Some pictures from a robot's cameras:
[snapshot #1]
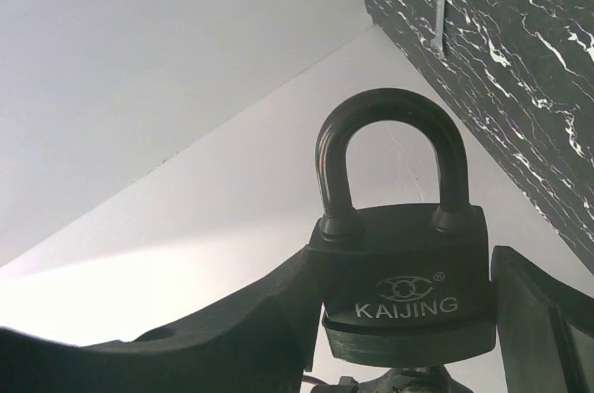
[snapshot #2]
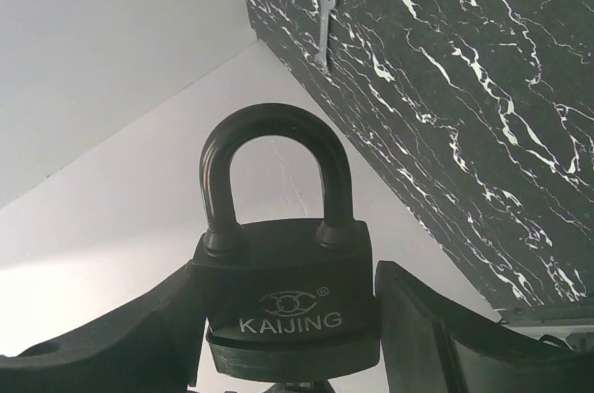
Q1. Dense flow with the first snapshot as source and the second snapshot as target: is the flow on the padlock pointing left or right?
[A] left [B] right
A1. A

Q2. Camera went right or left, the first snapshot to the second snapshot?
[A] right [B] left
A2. A

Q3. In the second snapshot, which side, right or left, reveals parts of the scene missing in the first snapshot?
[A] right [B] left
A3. A

